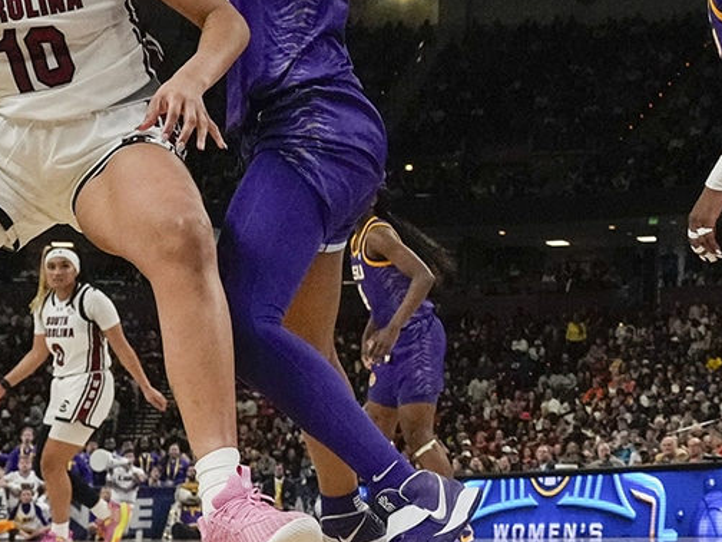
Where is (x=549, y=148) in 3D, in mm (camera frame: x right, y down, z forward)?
(3567, -2344, 28410)

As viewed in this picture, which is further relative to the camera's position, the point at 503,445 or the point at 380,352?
the point at 503,445

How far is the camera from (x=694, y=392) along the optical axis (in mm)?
20772

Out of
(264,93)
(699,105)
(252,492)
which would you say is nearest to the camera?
(252,492)

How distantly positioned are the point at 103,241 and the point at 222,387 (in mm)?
462

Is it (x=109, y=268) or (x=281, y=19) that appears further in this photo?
(x=109, y=268)

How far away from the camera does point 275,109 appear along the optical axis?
354cm

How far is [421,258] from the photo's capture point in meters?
6.59

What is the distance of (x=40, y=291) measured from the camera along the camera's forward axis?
9009mm

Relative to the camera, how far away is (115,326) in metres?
8.64

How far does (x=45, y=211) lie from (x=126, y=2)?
19.2 inches

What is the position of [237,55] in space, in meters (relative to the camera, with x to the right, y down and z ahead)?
(-0.25, -0.44, 2.98)

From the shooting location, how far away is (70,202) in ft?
10.1

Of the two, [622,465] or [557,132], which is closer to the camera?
[622,465]

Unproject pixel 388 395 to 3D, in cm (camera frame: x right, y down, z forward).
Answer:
(15, 68, 817)

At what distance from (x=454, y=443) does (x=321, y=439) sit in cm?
1959

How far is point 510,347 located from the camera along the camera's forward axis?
86.2ft

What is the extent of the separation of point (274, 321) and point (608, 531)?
11341 millimetres

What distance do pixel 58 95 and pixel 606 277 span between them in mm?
25432

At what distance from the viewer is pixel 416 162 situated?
28.3 meters

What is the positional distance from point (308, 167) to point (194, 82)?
636 millimetres

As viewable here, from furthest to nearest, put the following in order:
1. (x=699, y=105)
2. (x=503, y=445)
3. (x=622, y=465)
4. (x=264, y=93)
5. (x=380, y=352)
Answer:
(x=699, y=105), (x=503, y=445), (x=622, y=465), (x=380, y=352), (x=264, y=93)

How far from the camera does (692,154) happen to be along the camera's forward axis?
84.6 feet
